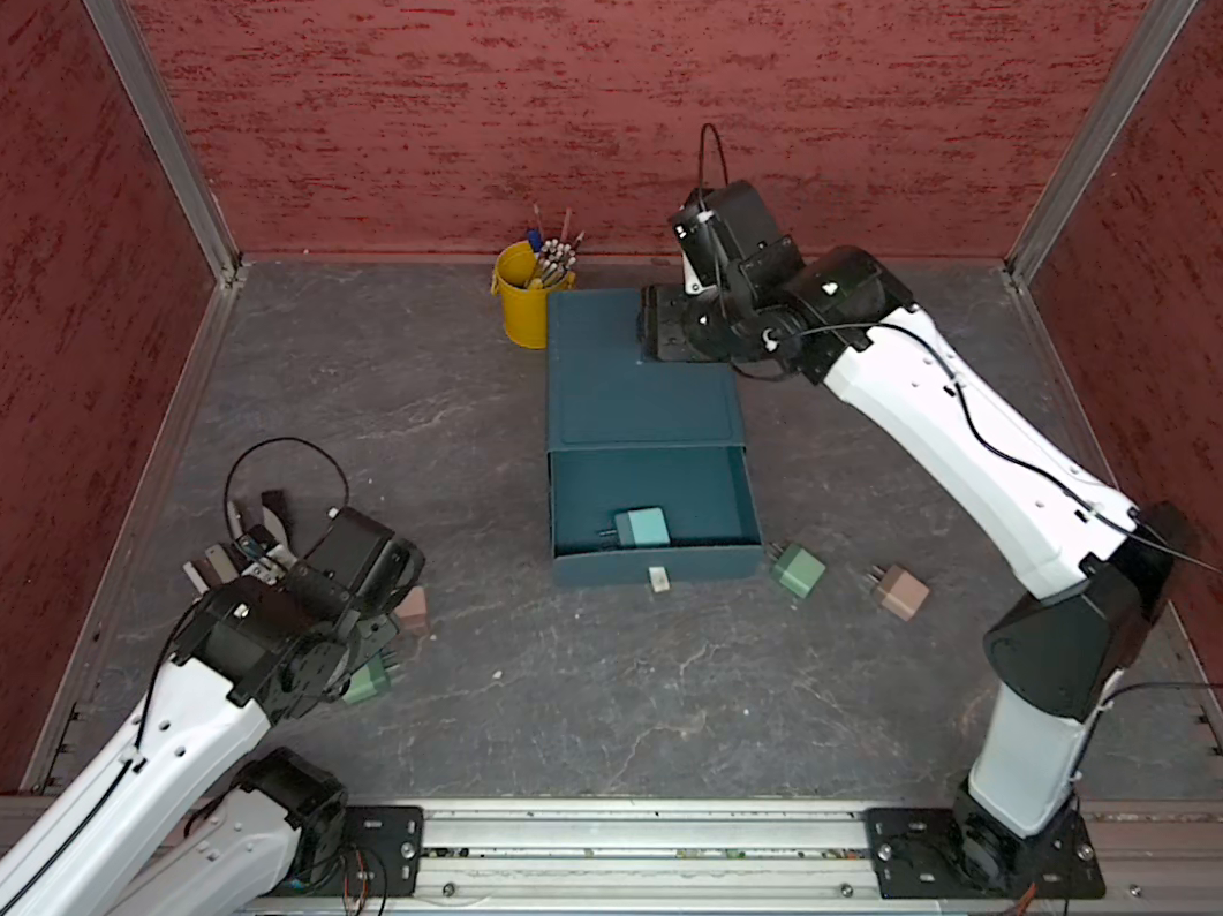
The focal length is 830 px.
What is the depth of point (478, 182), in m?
1.165
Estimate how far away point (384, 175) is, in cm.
115.7
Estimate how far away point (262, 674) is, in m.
0.499
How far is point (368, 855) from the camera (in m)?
0.747
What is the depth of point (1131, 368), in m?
1.034
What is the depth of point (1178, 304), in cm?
95.6
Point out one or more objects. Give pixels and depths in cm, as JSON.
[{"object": "pens in bucket", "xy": [558, 257], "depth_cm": 100.4}]
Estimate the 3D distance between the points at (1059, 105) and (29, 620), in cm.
133.3
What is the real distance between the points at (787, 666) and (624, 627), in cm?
17.5
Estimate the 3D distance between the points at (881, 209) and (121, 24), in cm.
100.1
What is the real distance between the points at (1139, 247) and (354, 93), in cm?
99.3
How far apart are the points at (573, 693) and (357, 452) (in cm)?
38.9
